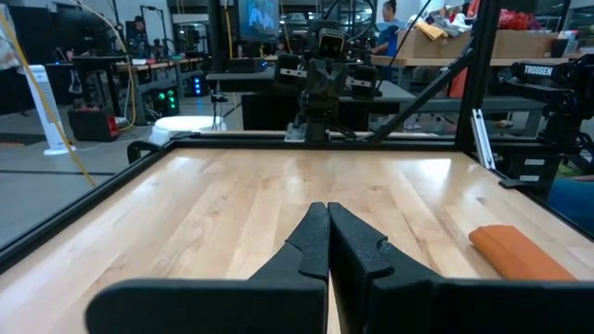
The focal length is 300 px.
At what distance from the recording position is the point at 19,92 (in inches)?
196.05

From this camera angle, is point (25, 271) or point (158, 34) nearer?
point (25, 271)

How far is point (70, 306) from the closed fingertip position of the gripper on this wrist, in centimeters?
32.8

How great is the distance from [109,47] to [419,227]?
4.91 meters

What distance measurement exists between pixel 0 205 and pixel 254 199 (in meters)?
2.89

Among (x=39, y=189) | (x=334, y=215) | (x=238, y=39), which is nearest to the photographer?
(x=334, y=215)

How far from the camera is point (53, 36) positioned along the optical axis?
3944mm

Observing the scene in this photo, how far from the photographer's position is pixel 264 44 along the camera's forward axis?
1.34 m

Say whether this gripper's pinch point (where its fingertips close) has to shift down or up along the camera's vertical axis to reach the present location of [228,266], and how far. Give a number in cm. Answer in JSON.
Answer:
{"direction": "down", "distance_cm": 9.3}

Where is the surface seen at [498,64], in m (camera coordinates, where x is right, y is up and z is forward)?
(1.404, 0.749, 2.096)

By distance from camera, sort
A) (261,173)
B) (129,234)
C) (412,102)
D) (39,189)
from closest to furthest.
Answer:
1. (129,234)
2. (261,173)
3. (412,102)
4. (39,189)

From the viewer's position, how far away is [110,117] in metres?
3.89

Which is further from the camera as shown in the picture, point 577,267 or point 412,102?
point 412,102

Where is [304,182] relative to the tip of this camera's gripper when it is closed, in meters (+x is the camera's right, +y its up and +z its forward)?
(0.000, -0.003, 0.463)

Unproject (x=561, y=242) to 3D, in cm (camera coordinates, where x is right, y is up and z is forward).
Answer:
(33.7, -9.2, 38.2)

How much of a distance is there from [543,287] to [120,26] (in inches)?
202.97

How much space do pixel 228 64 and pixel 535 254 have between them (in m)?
1.12

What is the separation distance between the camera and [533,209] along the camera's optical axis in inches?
18.30

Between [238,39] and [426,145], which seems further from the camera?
[238,39]

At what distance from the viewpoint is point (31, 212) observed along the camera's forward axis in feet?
7.26

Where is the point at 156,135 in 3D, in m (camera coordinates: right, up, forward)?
(-1.022, 0.249, 2.138)

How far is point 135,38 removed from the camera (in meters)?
4.15

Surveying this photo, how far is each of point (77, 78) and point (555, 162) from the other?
17.345ft

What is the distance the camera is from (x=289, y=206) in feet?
1.60

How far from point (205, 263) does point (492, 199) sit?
463 mm

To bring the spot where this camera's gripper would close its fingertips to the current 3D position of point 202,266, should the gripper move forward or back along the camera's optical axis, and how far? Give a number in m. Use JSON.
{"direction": "forward", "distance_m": 0.243}

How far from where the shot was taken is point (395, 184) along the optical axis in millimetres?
559
